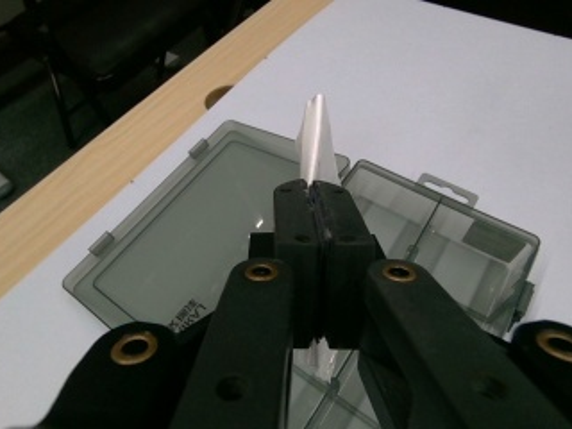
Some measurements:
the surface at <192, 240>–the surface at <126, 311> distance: 7.0 cm.
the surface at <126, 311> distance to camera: 27.1 cm.
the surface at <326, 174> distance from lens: 13.9 cm.
